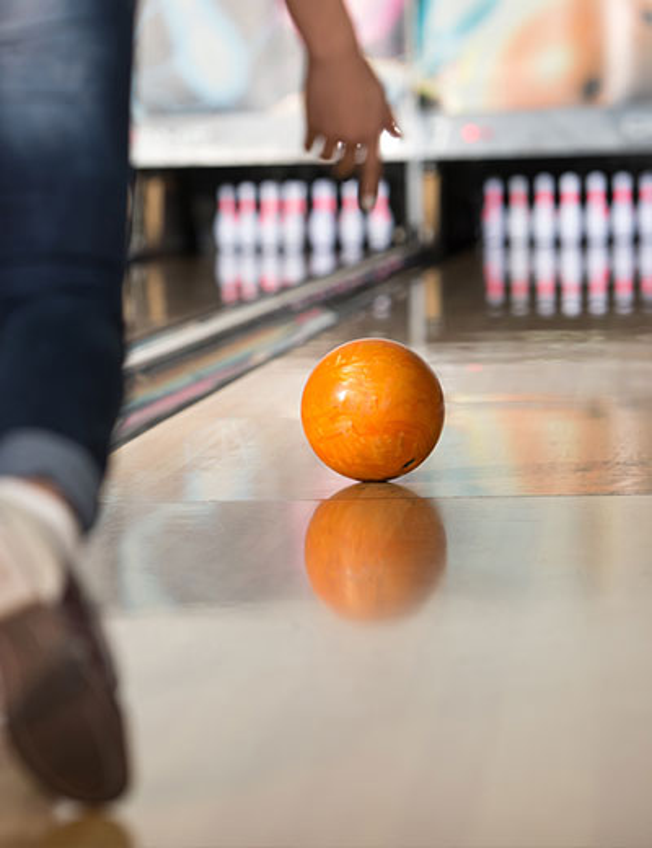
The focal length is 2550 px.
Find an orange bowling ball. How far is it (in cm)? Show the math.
Position in the image: (372, 410)
Edges: (312, 372), (432, 447)
Span in pixels = sqrt((432 - 312)^2 + (447 - 372)^2) = 142 px
Real span: about 21.6 cm
Distance from the camera = focal length * real span / span in pixels = 2550 * 21.6 / 142 = 387.9 cm
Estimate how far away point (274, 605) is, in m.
3.074
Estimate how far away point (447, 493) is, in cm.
374.1
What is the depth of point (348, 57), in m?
2.957
